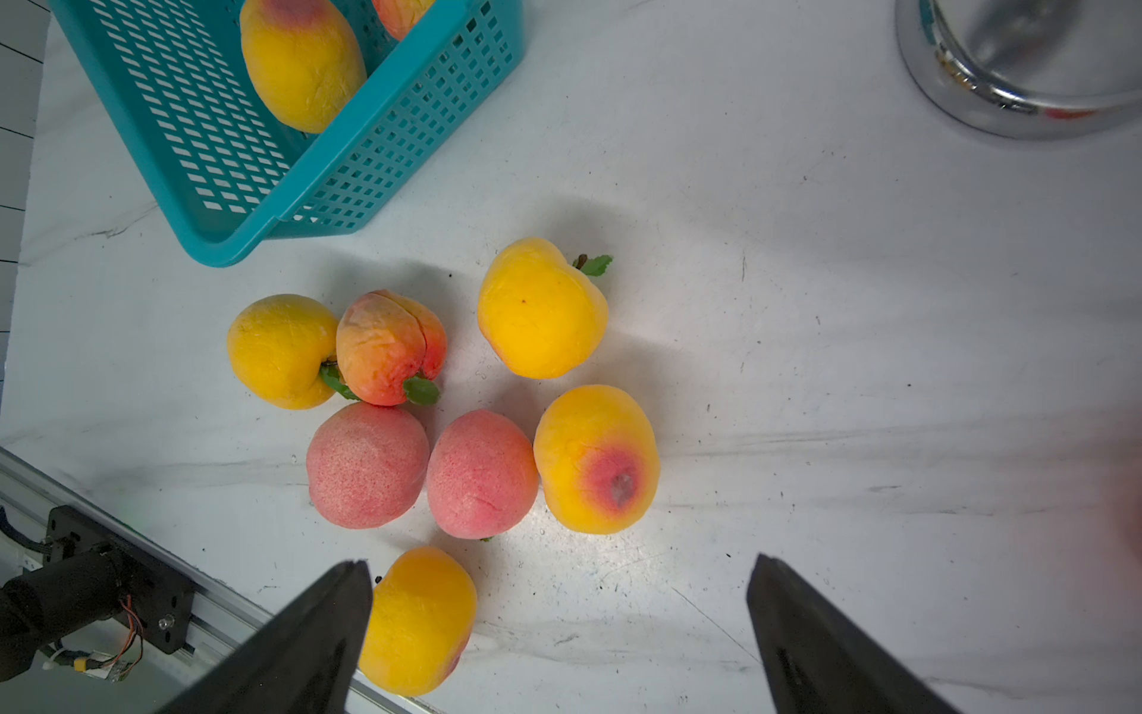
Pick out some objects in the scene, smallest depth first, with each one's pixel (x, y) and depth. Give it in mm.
1. yellow peach: [540, 313]; 214 mm
2. orange peach: [483, 476]; 232 mm
3. yellow peach: [422, 618]; 247 mm
4. orange peach: [385, 339]; 248 mm
5. orange peach: [366, 464]; 249 mm
6. yellow peach: [303, 58]; 254 mm
7. yellow peach: [278, 347]; 256 mm
8. teal plastic basket: [228, 177]; 271 mm

